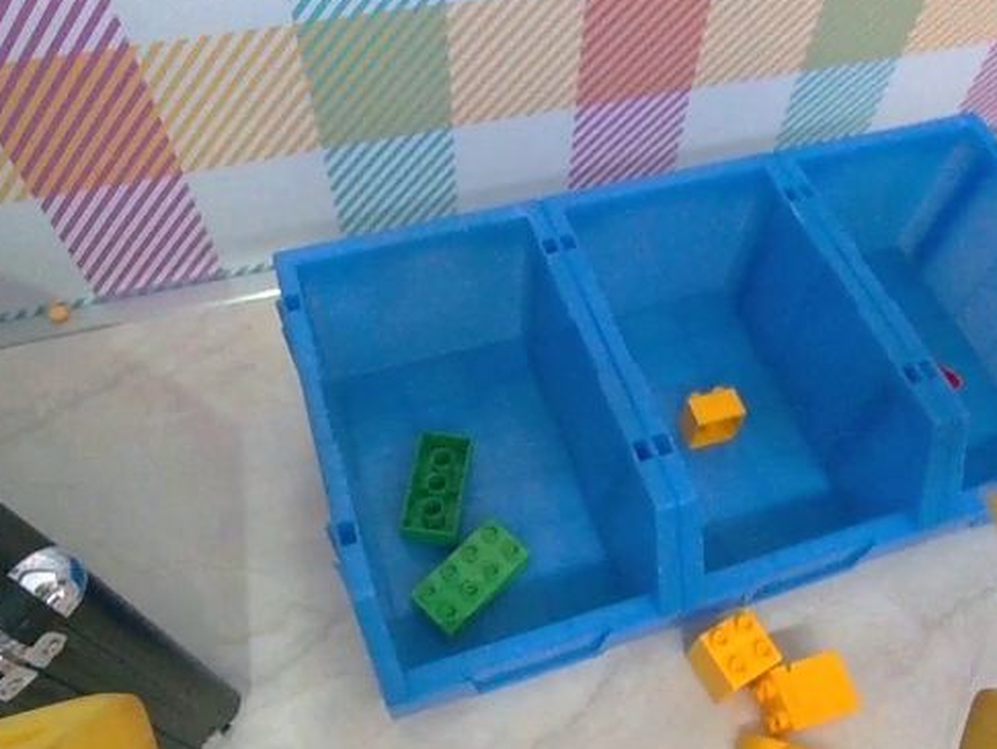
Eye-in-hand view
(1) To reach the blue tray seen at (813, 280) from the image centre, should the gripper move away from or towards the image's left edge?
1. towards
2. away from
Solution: 2
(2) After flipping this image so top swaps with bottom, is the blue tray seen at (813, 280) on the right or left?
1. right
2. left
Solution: 1
